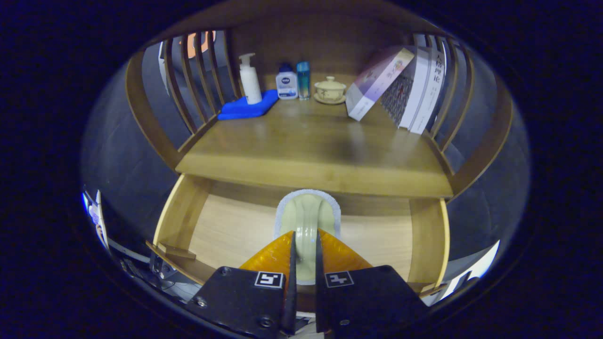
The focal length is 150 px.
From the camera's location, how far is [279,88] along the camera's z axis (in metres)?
0.364

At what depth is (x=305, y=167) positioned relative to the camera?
0.717 feet

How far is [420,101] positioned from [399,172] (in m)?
0.191

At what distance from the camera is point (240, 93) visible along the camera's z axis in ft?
1.354

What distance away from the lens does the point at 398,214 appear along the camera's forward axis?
0.280m

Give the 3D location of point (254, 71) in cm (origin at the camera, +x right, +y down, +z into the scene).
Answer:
(-13.8, -30.6, 29.8)

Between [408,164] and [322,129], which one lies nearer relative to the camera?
[408,164]

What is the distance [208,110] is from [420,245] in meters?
0.611

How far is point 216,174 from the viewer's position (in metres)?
0.216

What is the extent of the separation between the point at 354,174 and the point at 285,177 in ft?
0.318

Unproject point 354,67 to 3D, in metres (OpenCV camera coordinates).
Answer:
(0.135, -0.330, 0.301)

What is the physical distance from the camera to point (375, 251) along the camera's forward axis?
0.762ft

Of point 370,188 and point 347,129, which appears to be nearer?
point 370,188

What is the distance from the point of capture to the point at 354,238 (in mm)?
255

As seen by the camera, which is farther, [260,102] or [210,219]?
[260,102]

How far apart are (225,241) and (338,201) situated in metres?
0.258

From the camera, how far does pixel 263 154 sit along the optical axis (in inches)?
9.48

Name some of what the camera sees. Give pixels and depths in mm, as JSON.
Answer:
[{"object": "countertop", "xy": [305, 151], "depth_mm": 242}, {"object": "lidded cup", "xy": [330, 89], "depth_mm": 313}]
